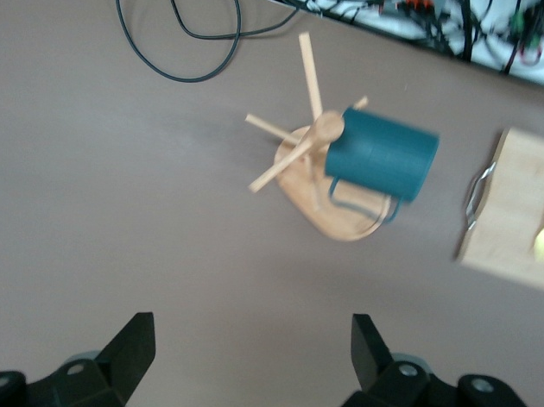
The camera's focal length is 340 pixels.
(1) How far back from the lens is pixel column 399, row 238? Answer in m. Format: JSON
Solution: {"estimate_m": 0.587}
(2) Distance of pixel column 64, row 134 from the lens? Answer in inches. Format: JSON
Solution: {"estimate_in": 22.2}
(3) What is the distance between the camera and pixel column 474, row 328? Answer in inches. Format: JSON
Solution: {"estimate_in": 23.7}
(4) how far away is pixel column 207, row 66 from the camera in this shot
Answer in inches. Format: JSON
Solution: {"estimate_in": 22.1}
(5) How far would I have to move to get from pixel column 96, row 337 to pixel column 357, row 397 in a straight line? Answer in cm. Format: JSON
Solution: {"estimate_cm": 63.3}
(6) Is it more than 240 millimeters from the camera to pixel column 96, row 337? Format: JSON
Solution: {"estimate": true}
